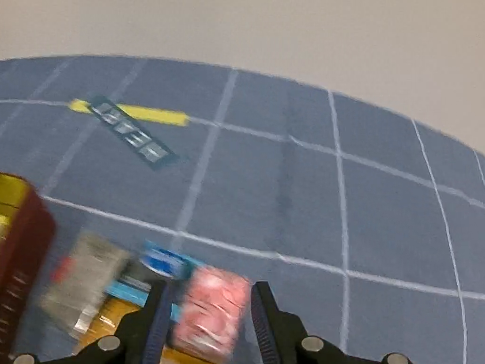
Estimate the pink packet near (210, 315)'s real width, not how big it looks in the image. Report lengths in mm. Around 34 mm.
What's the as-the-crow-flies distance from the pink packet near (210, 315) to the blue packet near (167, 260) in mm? Around 41 mm.
